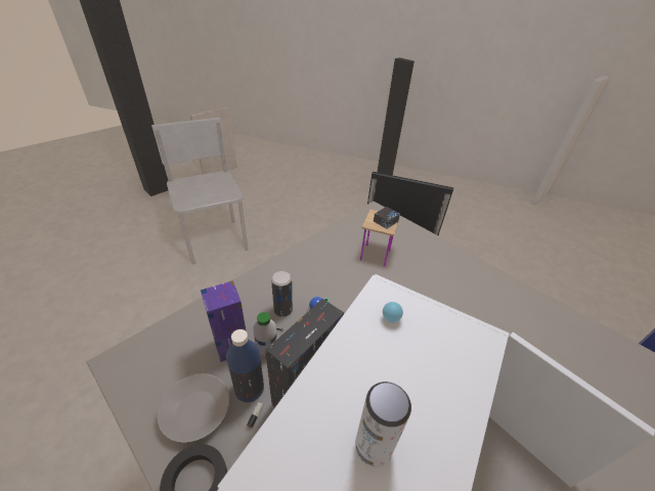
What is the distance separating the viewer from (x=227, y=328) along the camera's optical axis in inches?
30.71

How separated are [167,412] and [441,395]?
56.9cm

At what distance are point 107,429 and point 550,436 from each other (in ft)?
5.801

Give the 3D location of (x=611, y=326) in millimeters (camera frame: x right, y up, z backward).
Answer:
(1800, -516, -2176)

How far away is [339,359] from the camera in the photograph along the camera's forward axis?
58.6 centimetres

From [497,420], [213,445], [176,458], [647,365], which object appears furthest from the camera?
[647,365]

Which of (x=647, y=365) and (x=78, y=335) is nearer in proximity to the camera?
(x=647, y=365)

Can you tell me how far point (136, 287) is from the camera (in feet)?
7.323

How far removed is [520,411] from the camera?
2.279 feet

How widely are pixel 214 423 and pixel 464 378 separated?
1.671 feet

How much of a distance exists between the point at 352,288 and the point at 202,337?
446mm

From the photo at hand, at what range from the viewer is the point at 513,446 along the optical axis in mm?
728

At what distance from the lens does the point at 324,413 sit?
0.515 meters

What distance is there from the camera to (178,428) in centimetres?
71.7

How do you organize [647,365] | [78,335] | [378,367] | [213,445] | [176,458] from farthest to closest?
[78,335]
[647,365]
[213,445]
[176,458]
[378,367]

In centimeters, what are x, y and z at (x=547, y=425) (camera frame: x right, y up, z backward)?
(42.0, -34.4, -65.7)

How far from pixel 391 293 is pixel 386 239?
0.555m

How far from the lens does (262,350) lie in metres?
0.835

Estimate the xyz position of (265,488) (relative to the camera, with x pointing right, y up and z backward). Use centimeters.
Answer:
(-7.9, -31.2, -44.0)

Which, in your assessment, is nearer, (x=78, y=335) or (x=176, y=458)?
(x=176, y=458)

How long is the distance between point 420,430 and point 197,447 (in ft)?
1.466

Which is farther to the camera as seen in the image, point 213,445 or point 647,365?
point 647,365

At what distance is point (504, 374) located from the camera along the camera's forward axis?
69.0 cm
